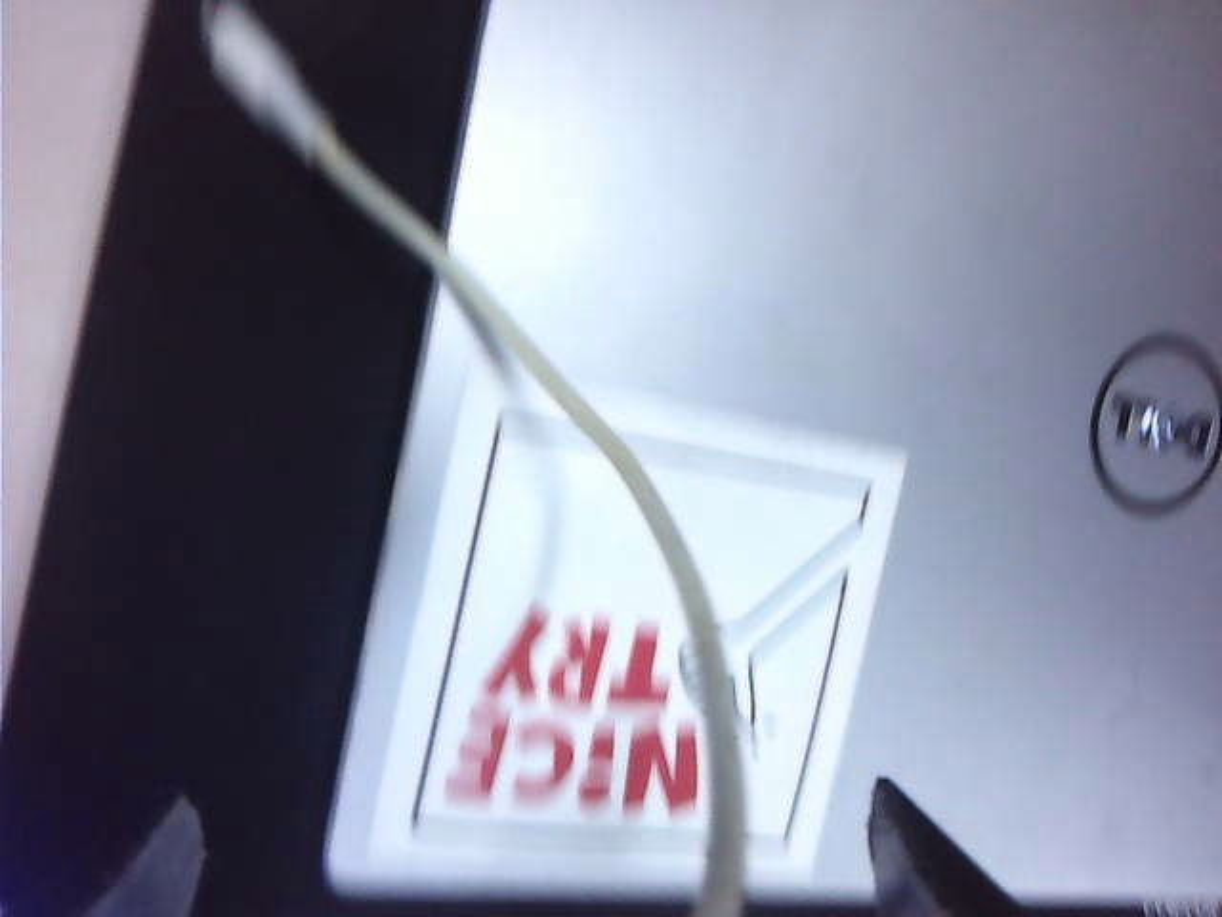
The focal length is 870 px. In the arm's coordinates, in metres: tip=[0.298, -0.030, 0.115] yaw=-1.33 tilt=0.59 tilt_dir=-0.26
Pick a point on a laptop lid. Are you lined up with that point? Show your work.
Laptop lid: pixel (860, 251)
Spot straight below the gripper: (466, 642)
Error right in the image ≈ 0.079 m
Error up in the image ≈ 0.076 m
Image right, in the arm's axes = (cos(yaw), sin(yaw)) = (cos(-1.33), sin(-1.33)) = (0.238, -0.971)
Image up, in the arm's axes = (-sin(yaw), cos(yaw)) = (0.971, 0.238)
Move = error right · image right + error up · image up = 0.079 · (0.238, -0.971) + 0.076 · (0.971, 0.238) = (0.093, -0.059) m
New position = tip + move = (0.298, -0.030) + (0.093, -0.059) = (0.391, -0.089) m
Length of the move = √(0.093² + (-0.059)²) = 0.110 m
Lined up (within 0.02 m)? 0.110 ≥ 0.02, so no
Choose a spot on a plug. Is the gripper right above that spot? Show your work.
Plug: pixel (239, 46)
Spot straight below the gripper: (466, 642)
Error right in the image ≈ -0.040 m
Error up in the image ≈ 0.106 m
Image right, in the arm's axes = (cos(yaw), sin(yaw)) = (cos(-1.33), sin(-1.33)) = (0.238, -0.971)
Image up, in the arm's axes = (-sin(yaw), cos(yaw)) = (0.971, 0.238)
Move = error right · image right + error up · image up = -0.040 · (0.238, -0.971) + 0.106 · (0.971, 0.238) = (0.093, 0.064) m
New position = tip + move = (0.298, -0.030) + (0.093, 0.064) = (0.391, 0.034) m
Length of the move = √(0.093² + 0.064²) = 0.113 m
Lined up (within 0.02 m)? 0.113 ≥ 0.02, so no
